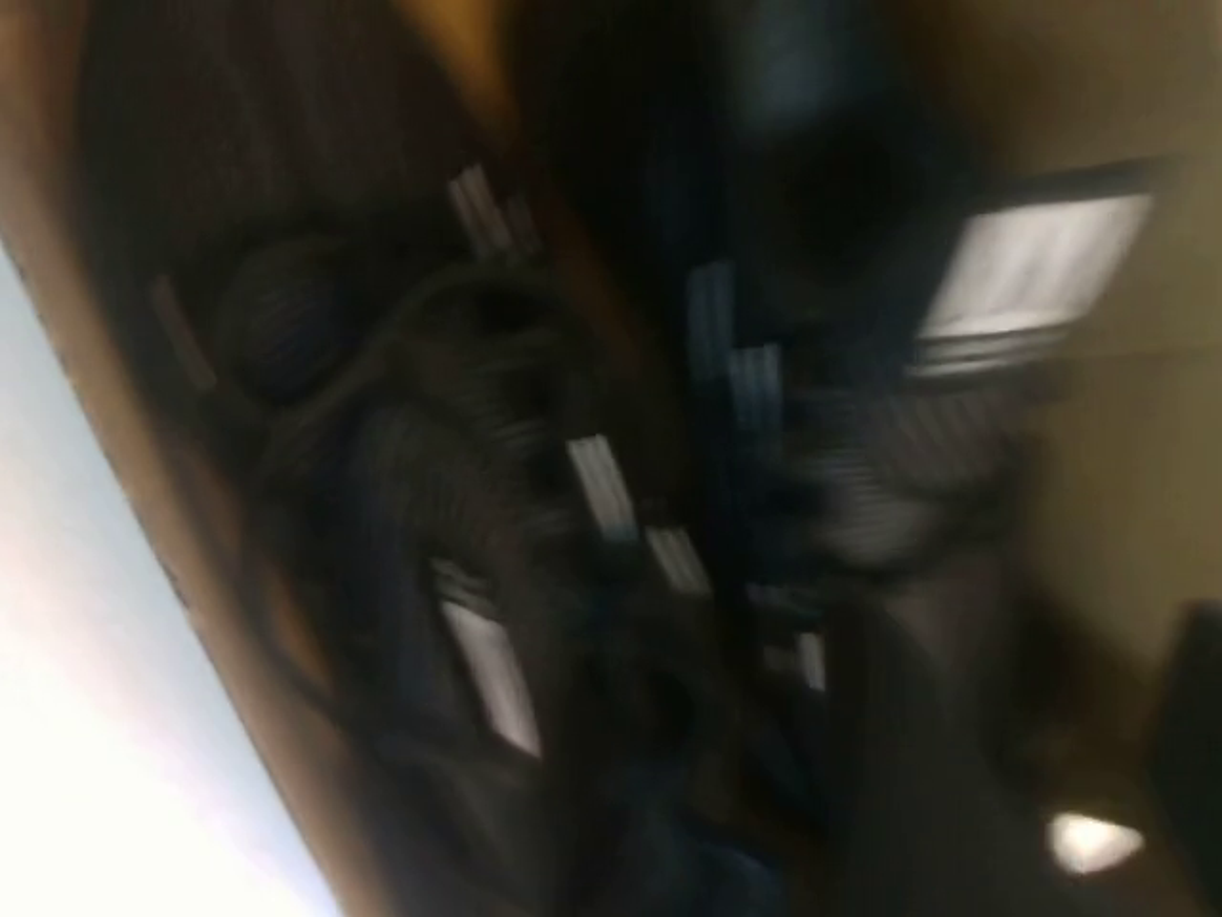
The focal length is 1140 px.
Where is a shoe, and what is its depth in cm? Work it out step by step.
Location: (337, 306)
Edges: (245, 546), (622, 372)
Apparent span = sqrt((622 - 245)^2 + (546 - 372)^2) = 415 px
Physical span ≈ 9.2 cm
Depth = focal length * physical span / apparent span = 1140 * 9.2 / 415 = 25.3 cm
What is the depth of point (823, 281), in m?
0.244
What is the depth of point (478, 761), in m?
0.239
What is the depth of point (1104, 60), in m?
0.248
